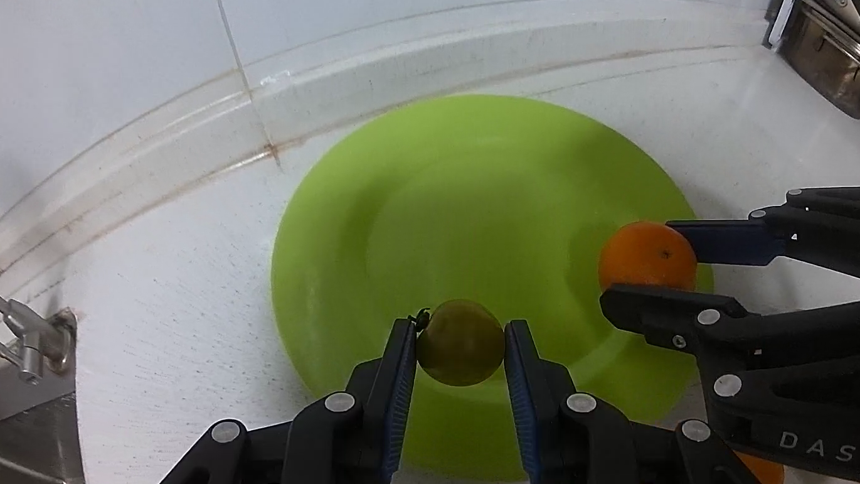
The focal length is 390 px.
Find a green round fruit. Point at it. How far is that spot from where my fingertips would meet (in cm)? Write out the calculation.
Where the fingertips would meet: at (459, 332), depth ≈ 13.1 cm
Green round fruit: at (462, 343), depth ≈ 10.2 cm
Ahead = object depth − fingertip depth = 10.2 − 13.1 = -2.9 cm
Right of the fingertips ≈ 0.1 cm
Down from the fingertips ≈ -0.4 cm
Total distance = √(ahead² + right² + down²) = √((-2.9)² + 0.1² + (-0.4)²) = 2.9 cm
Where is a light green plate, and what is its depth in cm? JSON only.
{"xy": [493, 201], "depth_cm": 20.6}
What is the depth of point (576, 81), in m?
0.29
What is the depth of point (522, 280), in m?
0.18
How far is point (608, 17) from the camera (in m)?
0.29
